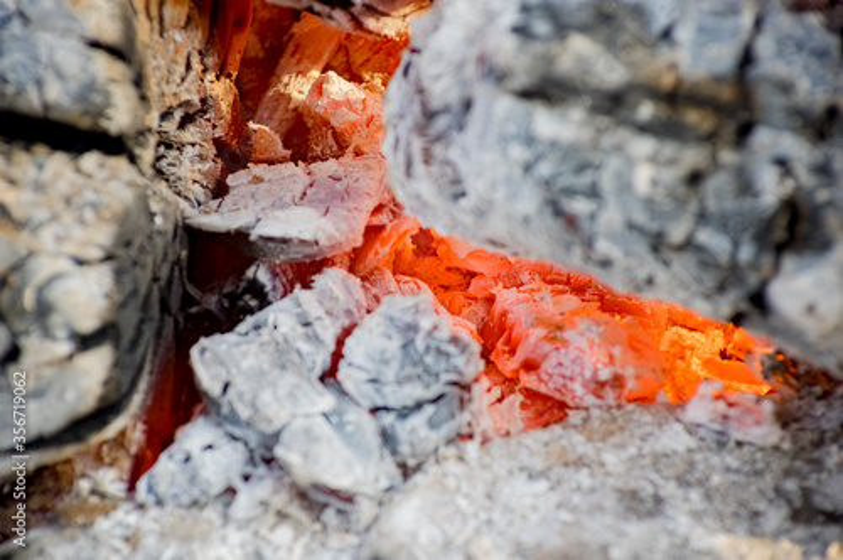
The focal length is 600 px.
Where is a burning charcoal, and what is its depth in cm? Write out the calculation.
Pixel: (297, 208)
Endpoints: (187, 223), (386, 191)
Size in the image = sqrt((386 - 187)^2 + (223 - 191)^2) = 202 px
Actual size ≈ 4.0 cm
Distance = focal length * actual size / size in the image = 600 * 4.0 / 202 = 11.9 cm
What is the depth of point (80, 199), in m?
0.092
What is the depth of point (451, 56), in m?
0.087
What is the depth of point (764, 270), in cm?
7.4
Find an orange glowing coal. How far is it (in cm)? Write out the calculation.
Pixel: (558, 329)
Endpoints: (353, 262), (764, 393)
Size in the image = sqrt((764 - 353)^2 + (393 - 262)^2) = 431 px
Actual size ≈ 9.2 cm
Distance = focal length * actual size / size in the image = 600 * 9.2 / 431 = 12.8 cm
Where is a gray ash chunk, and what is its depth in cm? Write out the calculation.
Pixel: (279, 356)
Endpoints: (216, 412), (359, 284)
Size in the image = sqrt((359 - 216)^2 + (412 - 284)^2) = 192 px
Actual size ≈ 3.2 cm
Distance = focal length * actual size / size in the image = 600 * 3.2 / 192 = 10.0 cm
